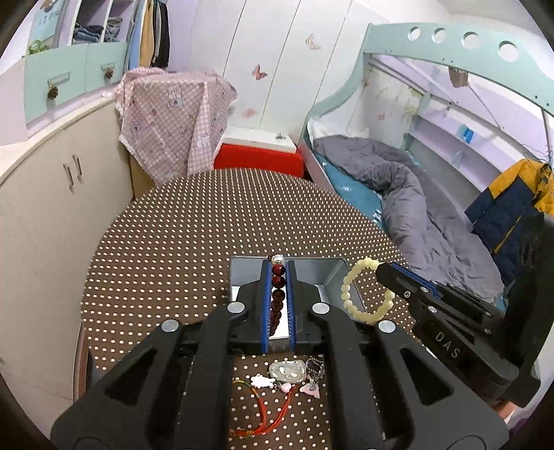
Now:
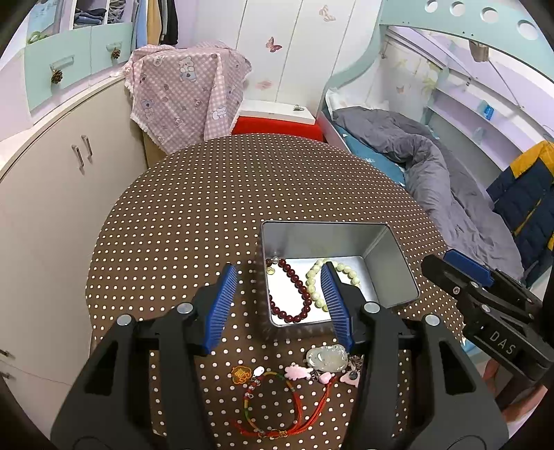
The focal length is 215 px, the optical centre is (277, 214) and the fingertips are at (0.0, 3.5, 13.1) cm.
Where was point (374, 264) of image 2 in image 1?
[333, 291]
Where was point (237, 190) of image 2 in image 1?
[213, 224]
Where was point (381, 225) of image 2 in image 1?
[338, 260]
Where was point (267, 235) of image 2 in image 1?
[236, 267]
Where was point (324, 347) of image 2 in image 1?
[285, 362]
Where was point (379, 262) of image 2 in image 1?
[337, 288]
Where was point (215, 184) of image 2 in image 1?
[194, 218]
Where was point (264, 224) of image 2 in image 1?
[233, 259]
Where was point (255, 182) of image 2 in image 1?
[230, 217]
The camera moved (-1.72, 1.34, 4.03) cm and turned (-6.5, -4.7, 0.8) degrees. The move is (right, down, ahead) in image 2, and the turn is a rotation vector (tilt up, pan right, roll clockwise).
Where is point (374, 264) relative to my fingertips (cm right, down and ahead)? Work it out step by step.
Same point in image 1: (333, 291)
Lens distortion: too large to triangulate
Depth by eye ≈ 23.2 cm
Right of the camera ≈ 11.5 cm
Down from the camera ≈ 6.0 cm
Offset = (right, down, depth) − fingertips = (11.5, 6.0, 23.2) − (0.0, 3.5, 13.1) = (11.5, 2.5, 10.1) cm
Between the fingers? no
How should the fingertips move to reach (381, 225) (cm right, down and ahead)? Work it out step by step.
Same point in image 1: (338, 260)
Lens distortion: too large to triangulate
Depth by eye ≈ 21.4 cm
Right of the camera ≈ 11.3 cm
Down from the camera ≈ 1.2 cm
Offset = (right, down, depth) − fingertips = (11.3, 1.2, 21.4) − (0.0, 3.5, 13.1) = (11.3, -2.3, 8.3) cm
Between the fingers? no
